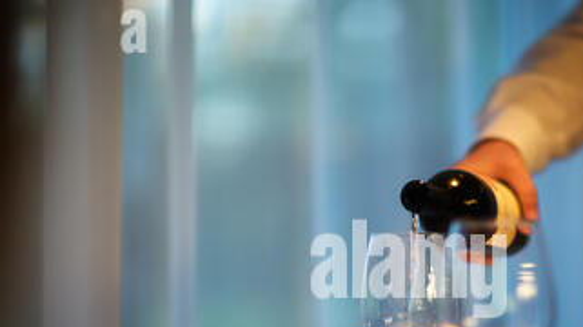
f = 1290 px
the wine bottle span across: 6.8 centimeters
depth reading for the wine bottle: 132.6 centimeters
